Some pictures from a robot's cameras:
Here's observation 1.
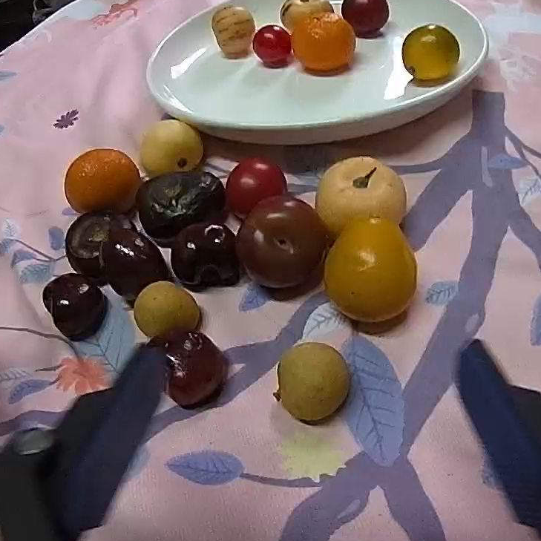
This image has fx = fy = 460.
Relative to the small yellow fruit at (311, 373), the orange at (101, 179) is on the left in the image.
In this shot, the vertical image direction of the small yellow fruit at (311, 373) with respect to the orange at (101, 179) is down.
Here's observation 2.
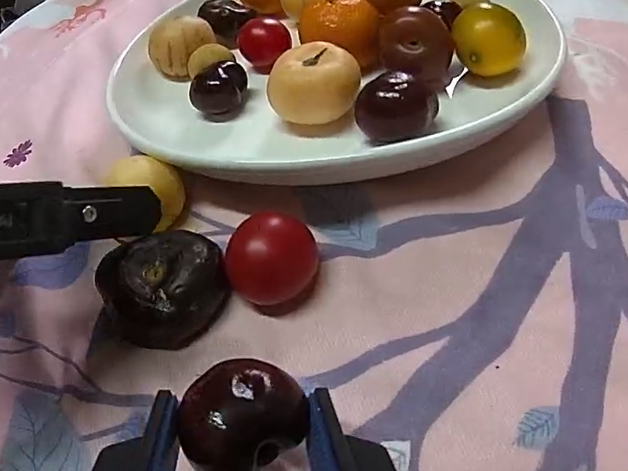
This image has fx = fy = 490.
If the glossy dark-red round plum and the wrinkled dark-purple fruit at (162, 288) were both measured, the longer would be the wrinkled dark-purple fruit.
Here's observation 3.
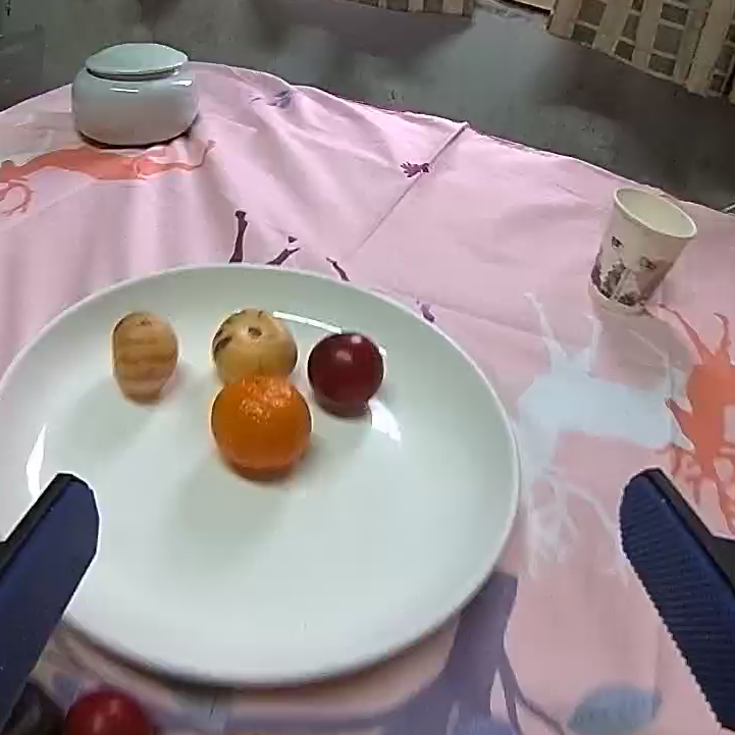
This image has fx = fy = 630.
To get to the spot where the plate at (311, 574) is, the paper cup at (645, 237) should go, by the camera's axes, 9.0 inches left, 6.5 inches down and 6.8 inches back.
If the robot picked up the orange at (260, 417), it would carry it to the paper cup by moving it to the right in the frame.
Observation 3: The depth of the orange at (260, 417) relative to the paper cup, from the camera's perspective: closer.
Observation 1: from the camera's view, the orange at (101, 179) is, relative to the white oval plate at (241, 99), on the left.
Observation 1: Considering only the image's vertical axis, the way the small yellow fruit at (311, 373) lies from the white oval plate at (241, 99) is down.
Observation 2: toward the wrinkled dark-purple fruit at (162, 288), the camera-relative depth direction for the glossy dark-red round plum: farther
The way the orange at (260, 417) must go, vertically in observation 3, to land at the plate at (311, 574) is down.
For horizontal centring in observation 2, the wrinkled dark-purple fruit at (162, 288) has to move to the right.
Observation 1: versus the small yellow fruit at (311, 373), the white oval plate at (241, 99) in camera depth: farther
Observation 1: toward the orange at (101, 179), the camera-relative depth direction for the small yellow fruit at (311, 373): farther
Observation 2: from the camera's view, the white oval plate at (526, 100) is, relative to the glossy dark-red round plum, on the right.
